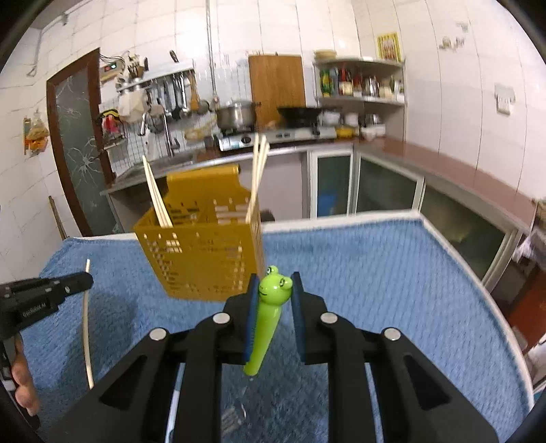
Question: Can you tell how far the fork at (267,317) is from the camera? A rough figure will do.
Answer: ~0.11 m

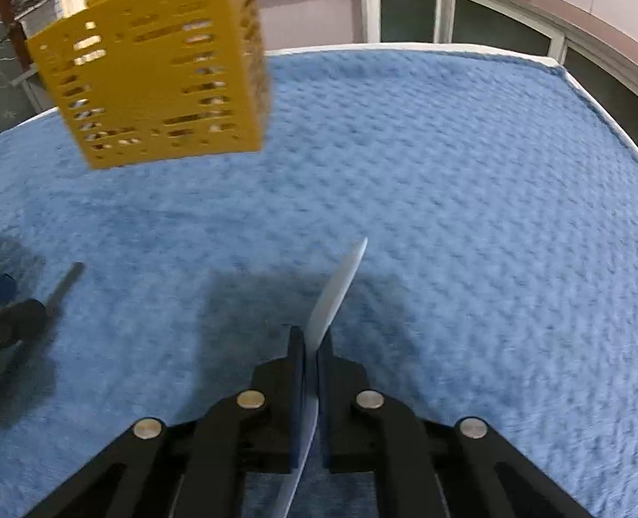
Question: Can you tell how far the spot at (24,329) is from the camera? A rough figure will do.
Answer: ~0.12 m

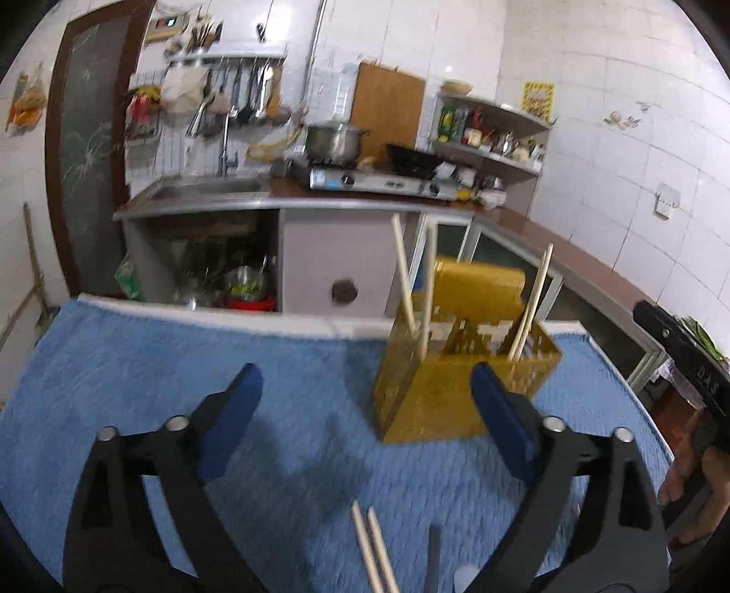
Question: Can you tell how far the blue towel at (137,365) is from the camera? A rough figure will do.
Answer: ~0.25 m

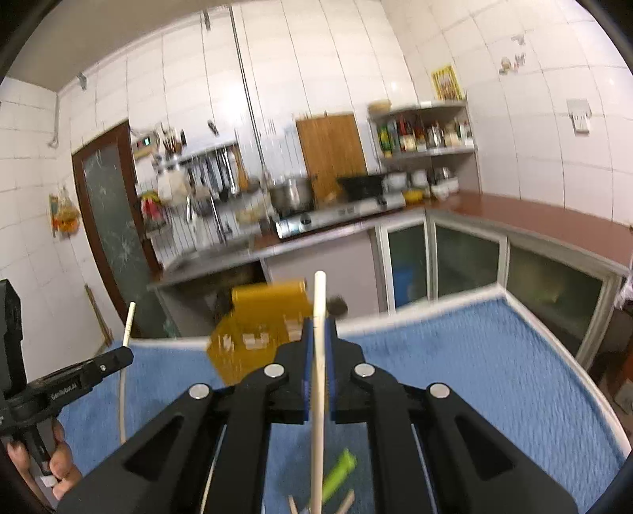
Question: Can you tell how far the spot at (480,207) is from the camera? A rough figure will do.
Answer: ~1.01 m

